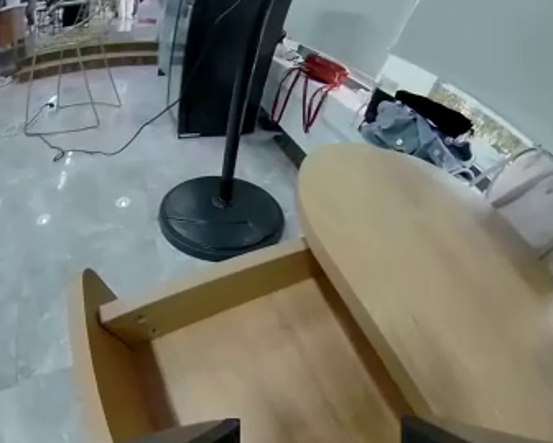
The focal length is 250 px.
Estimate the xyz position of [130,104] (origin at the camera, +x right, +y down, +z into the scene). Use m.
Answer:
(-0.932, -0.785, 1.559)

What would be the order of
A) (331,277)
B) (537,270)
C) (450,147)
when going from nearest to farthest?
(331,277) < (537,270) < (450,147)

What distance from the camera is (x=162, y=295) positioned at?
19.1 cm

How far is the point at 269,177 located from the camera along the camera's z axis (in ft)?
3.85

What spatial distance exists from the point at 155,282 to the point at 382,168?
60.2cm

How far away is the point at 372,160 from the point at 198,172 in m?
0.87

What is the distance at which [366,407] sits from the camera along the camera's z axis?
180 millimetres

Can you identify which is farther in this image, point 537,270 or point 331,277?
point 537,270

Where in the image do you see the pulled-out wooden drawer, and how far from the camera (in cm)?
(111, 356), 16.2 cm

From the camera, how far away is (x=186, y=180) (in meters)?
1.02

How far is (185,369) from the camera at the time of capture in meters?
0.20

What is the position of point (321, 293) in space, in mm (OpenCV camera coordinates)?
(51, 82, 274)

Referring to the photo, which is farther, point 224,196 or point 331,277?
point 224,196

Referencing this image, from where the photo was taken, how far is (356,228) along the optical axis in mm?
212

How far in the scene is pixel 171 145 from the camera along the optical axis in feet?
4.00

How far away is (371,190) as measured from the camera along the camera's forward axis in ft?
0.91

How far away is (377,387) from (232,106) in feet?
2.28

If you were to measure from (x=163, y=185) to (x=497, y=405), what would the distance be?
1.08m
